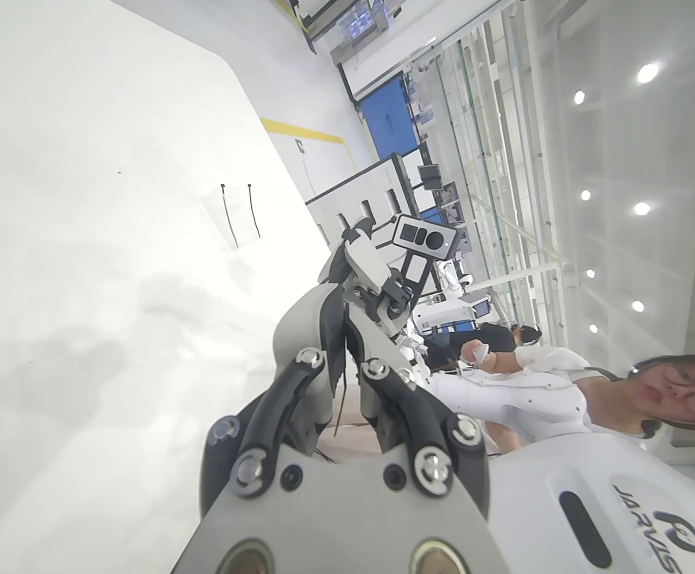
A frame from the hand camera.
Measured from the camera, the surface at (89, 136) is 268 mm away.
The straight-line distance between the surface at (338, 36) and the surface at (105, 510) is 5376 mm.
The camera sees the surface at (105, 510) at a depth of 199 mm.
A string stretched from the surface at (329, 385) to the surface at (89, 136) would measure 398 mm.
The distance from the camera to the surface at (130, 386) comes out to 242 mm.
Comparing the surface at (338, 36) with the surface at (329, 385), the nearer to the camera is the surface at (329, 385).
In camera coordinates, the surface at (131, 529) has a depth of 209 mm.
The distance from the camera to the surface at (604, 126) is 2735 mm.
